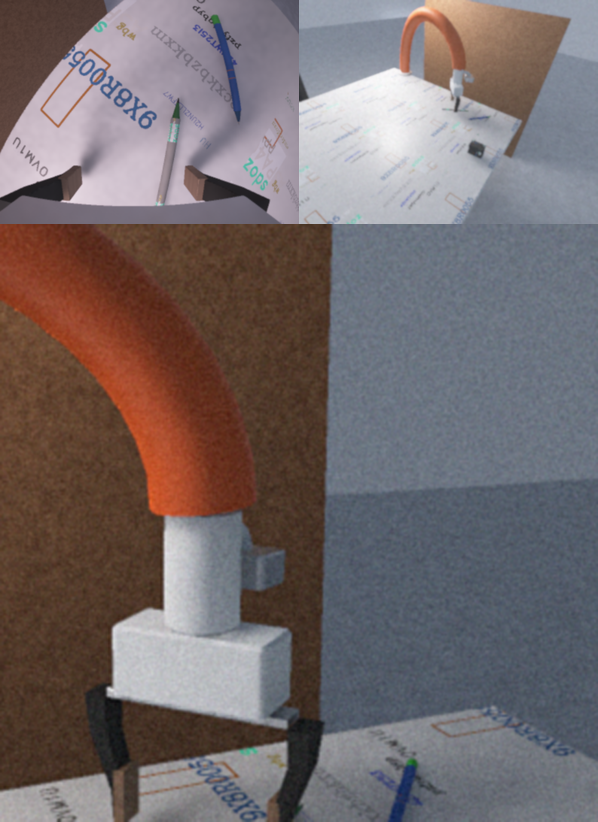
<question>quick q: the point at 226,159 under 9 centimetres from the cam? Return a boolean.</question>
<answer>False</answer>
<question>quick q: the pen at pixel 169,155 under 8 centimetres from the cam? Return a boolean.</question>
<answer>False</answer>
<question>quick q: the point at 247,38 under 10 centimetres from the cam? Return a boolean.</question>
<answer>False</answer>
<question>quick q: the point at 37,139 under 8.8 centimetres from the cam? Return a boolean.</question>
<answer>False</answer>
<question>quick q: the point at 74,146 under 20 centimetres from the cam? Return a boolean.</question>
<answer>True</answer>
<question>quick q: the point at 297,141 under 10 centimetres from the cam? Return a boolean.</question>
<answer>False</answer>
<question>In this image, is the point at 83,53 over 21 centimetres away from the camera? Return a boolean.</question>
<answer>False</answer>
